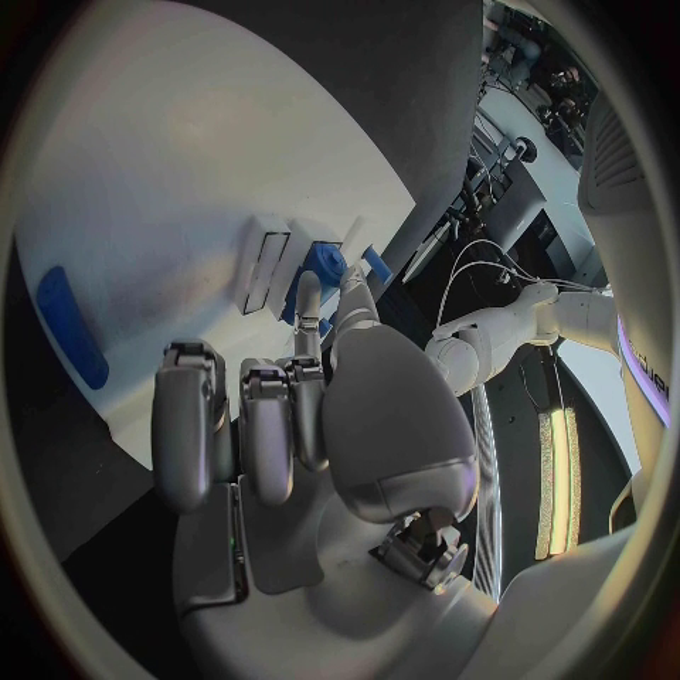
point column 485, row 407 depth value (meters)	2.072
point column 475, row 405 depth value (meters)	2.283
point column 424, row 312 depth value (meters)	2.534
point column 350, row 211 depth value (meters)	0.158
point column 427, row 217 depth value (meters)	0.402
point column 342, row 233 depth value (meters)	0.172
